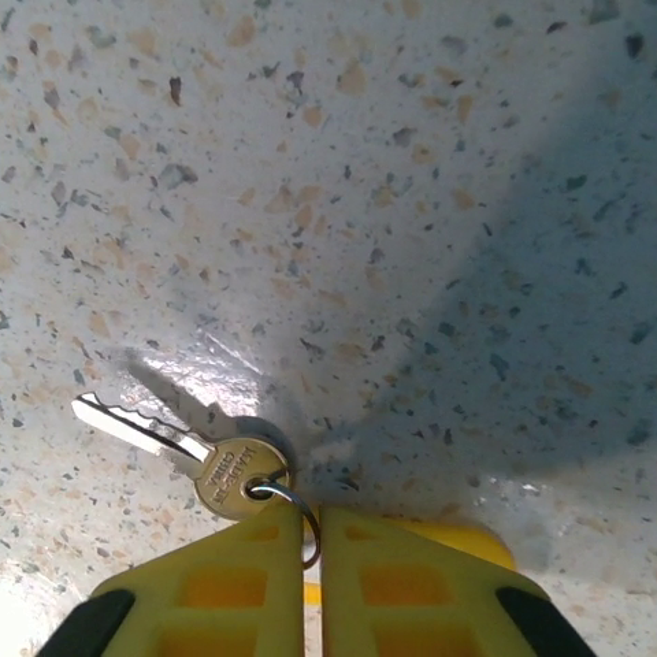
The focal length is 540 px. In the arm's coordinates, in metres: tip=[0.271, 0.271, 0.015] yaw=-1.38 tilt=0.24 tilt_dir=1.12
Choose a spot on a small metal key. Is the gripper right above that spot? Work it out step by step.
Small metal key: at (222, 468)
Where the gripper would land: (317, 516)
Error right in the picture ≈ -0.017 m
Error up in the picture ≈ 0.009 m
Picture right, in the arm's axes = (cos(yaw), sin(yaw)) = (cos(-1.38), sin(-1.38)) = (0.190, -0.982)
Picture up, in the arm's axes = (-sin(yaw), cos(yaw)) = (0.982, 0.190)
Move = error right * picture right + error up * picture up = -0.017 * (0.190, -0.982) + 0.009 * (0.982, 0.190) = (0.006, 0.018) m
Target = tip + move = (0.271, 0.271) + (0.006, 0.018) = (0.277, 0.289) m
Length of the move = sqrt(0.006^2 + 0.018^2) = 0.019 m
Lined up (within 0.02 m)? 0.019 < 0.02, so yes
